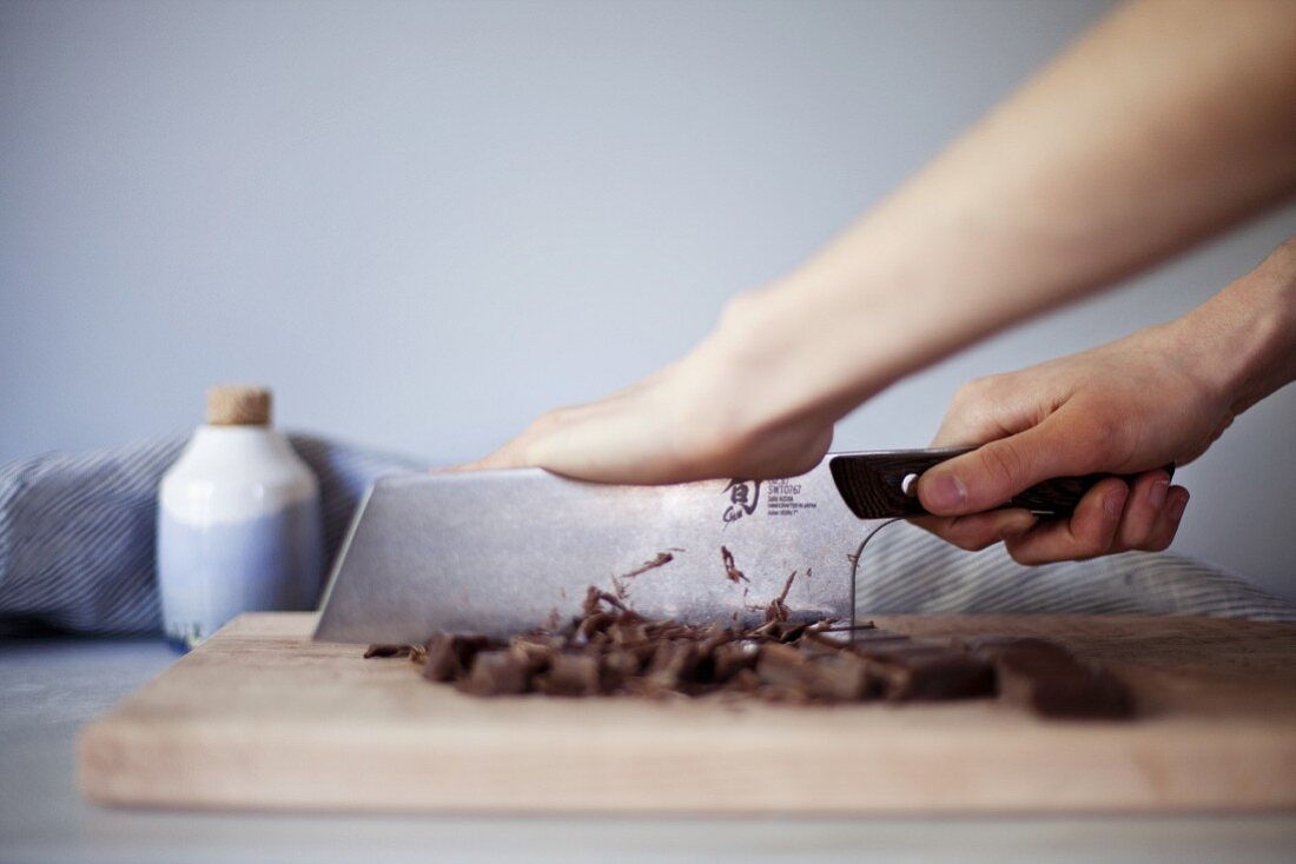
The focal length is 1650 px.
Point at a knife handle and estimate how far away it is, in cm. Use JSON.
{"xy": [906, 465], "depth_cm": 59.6}
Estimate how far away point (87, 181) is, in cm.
81.4
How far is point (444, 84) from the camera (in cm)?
82.6
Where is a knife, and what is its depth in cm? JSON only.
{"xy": [620, 545], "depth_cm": 59.3}
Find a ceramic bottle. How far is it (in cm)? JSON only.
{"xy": [235, 520], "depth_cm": 68.7}
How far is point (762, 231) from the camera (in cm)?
83.8
